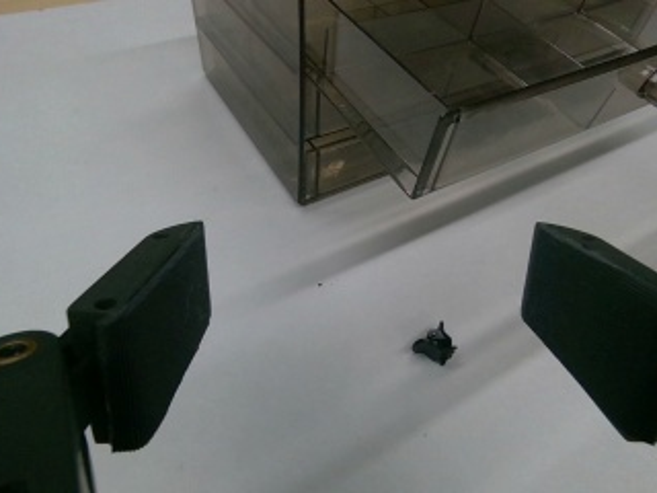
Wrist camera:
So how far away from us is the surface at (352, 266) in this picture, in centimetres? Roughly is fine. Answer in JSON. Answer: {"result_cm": 20}
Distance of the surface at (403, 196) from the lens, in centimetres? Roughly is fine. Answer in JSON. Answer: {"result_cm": 23}
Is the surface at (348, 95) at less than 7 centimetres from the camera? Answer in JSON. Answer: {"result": false}
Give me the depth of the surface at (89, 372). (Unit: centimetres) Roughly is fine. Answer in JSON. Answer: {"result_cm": 7}
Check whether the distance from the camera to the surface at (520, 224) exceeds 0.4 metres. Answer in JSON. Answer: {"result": false}
